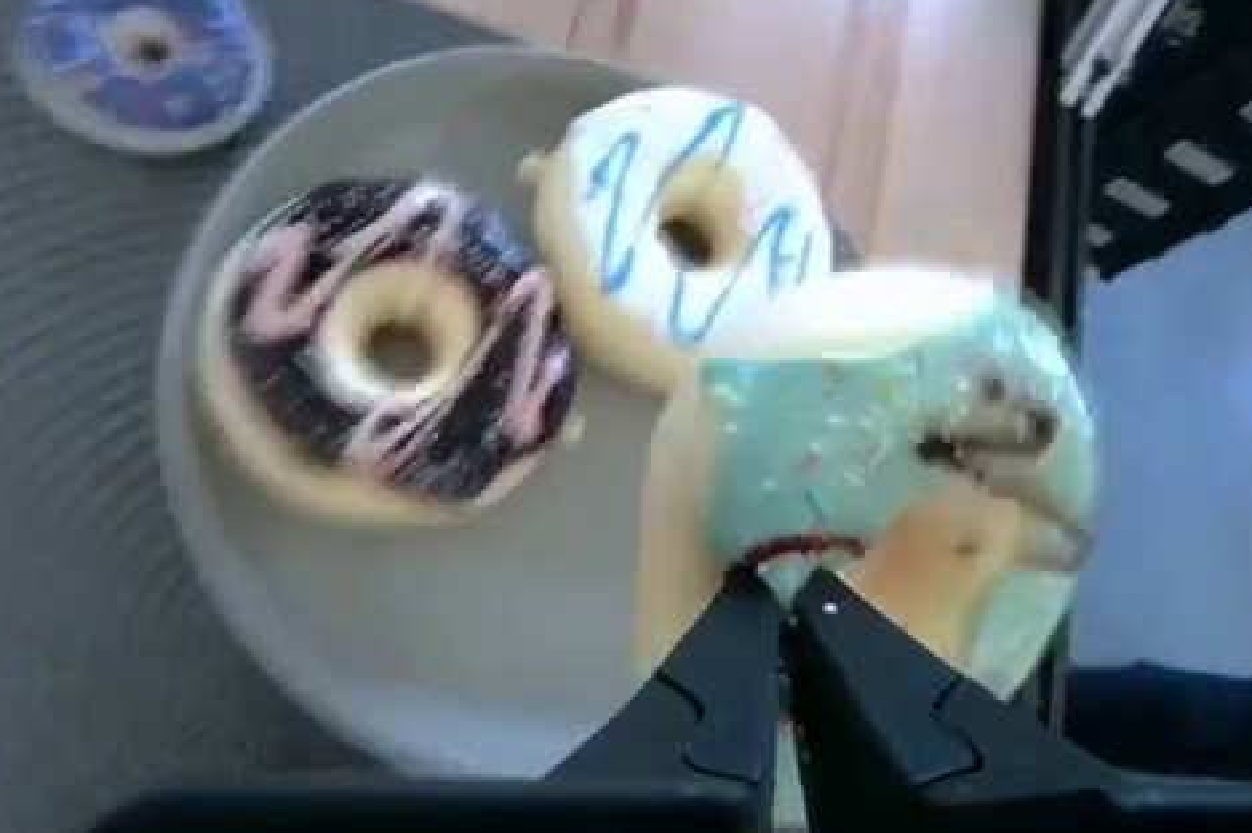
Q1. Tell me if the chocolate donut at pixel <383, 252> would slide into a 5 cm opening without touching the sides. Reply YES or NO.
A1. NO.

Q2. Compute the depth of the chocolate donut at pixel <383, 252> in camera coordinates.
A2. 19.5 cm.

